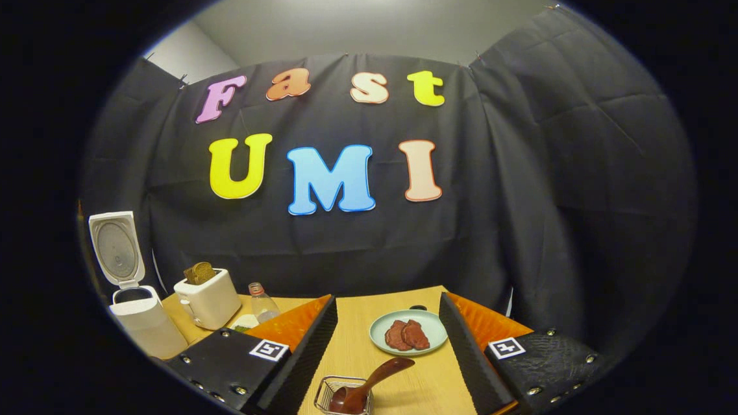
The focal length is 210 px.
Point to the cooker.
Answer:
[143, 319]

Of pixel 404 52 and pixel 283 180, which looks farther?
pixel 404 52

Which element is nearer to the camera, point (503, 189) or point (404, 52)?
point (503, 189)

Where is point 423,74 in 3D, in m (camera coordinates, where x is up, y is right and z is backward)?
(0.844, 0.281, -0.913)

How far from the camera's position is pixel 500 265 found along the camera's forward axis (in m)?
0.712

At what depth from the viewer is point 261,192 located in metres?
0.803

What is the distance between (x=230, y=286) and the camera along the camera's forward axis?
21.66 inches

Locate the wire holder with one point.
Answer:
[344,400]

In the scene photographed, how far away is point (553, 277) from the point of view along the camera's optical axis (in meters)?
0.493

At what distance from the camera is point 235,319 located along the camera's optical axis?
0.480 metres

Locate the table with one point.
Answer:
(418, 400)

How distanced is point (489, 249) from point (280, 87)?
4.303 ft

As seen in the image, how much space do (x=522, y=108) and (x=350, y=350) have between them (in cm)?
114.2

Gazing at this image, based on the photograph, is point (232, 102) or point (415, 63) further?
point (415, 63)

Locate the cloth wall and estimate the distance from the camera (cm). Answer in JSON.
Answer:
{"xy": [555, 199], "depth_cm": 52.9}

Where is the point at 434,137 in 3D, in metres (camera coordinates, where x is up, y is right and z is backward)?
(0.366, 0.296, -0.884)

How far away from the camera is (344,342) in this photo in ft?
1.380

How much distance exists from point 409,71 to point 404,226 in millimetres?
948

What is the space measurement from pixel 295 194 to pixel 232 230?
1.158 feet

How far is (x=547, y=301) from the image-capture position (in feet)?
1.577

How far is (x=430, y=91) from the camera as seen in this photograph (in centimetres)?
90.5

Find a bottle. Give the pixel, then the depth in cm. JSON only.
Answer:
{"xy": [263, 303], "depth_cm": 35.2}
